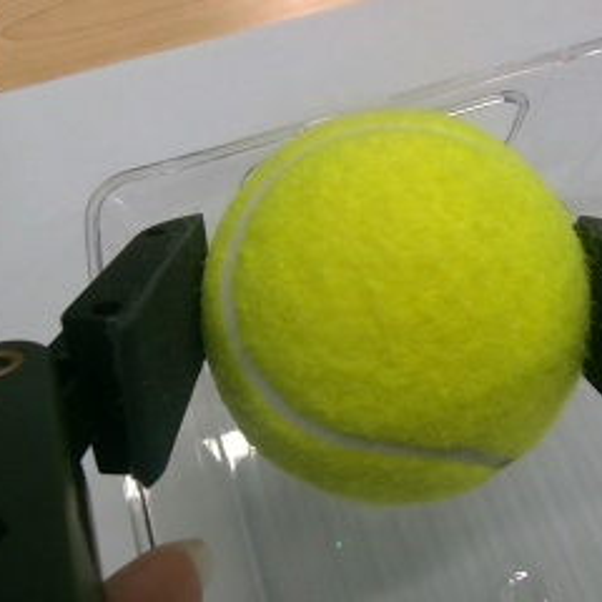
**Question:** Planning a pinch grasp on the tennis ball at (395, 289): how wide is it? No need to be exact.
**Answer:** around 7 centimeters

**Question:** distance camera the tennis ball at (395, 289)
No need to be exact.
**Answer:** around 8 centimeters

